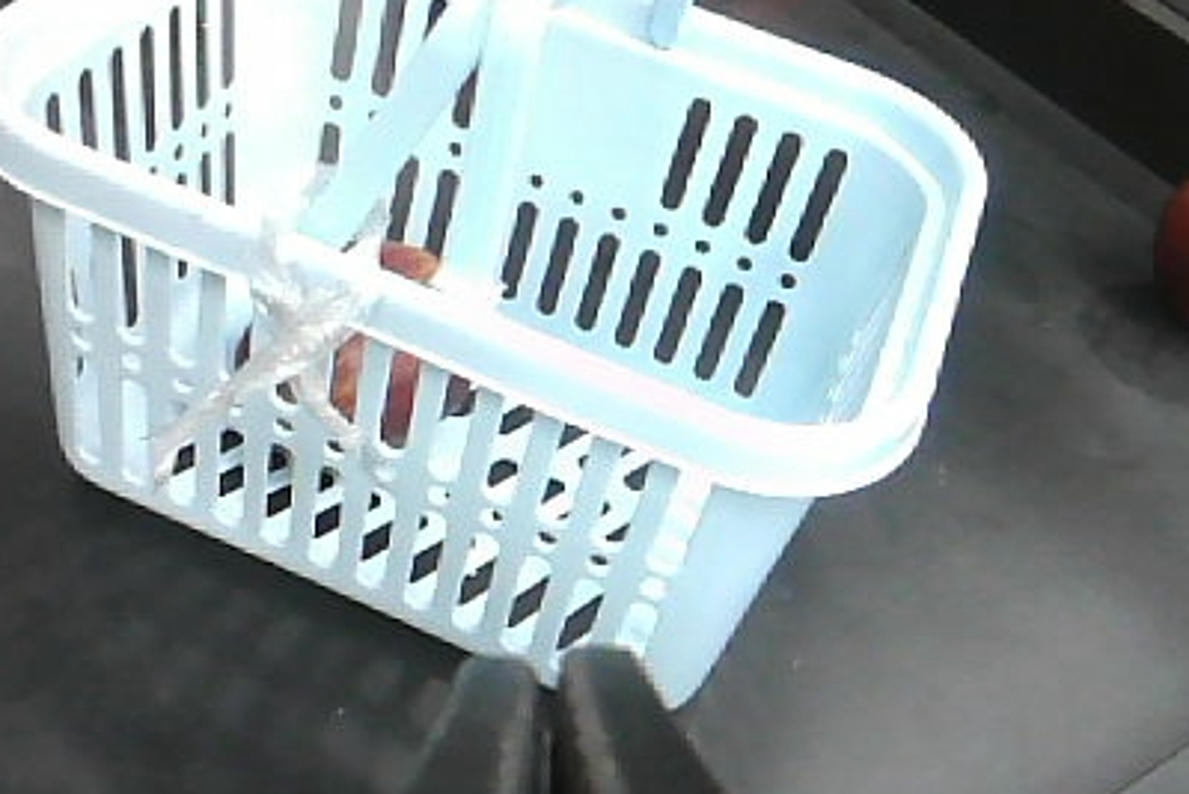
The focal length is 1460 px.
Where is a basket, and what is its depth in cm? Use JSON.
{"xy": [19, 63], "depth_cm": 40.4}
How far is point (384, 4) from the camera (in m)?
0.52
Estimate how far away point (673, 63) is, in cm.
49.1
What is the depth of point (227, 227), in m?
0.36
